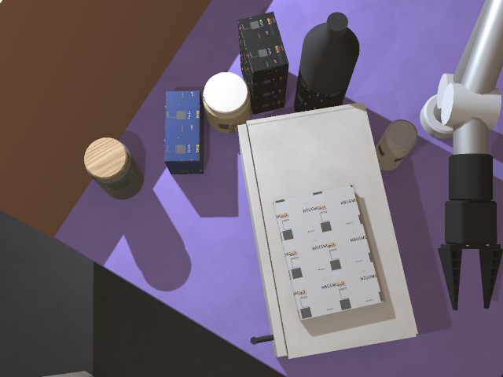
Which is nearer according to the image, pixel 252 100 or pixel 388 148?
pixel 388 148

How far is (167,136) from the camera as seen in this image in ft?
3.500

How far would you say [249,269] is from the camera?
1089 mm

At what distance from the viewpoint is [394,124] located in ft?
3.321

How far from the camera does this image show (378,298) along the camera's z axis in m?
0.870

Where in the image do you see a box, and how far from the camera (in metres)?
(263, 62), 0.987 metres

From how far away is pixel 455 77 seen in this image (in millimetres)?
1003

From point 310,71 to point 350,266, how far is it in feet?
1.005

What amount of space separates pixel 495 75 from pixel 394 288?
0.332 metres

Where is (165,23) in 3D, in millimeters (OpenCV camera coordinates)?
(-211, -404, 1498)

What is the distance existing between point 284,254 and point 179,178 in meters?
0.322

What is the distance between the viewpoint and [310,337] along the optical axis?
2.854ft

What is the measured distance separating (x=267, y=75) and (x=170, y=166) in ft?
0.777

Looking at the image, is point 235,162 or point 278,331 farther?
point 235,162

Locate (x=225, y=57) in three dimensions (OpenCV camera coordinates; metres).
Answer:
(-0.050, -0.255, 1.193)

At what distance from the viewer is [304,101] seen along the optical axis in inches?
42.02

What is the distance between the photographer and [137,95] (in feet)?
5.149
